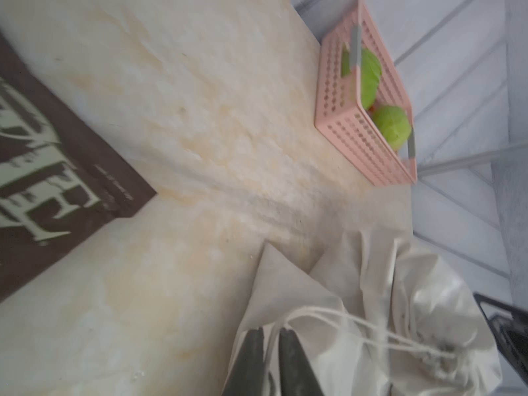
jaw tips to the pink basket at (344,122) forward along the gripper's axis (m) = 0.30
L/R offset from the gripper to the pink basket (m; positive means right) = 0.12
Up/down (gripper camera) from the gripper axis to the pink basket = up
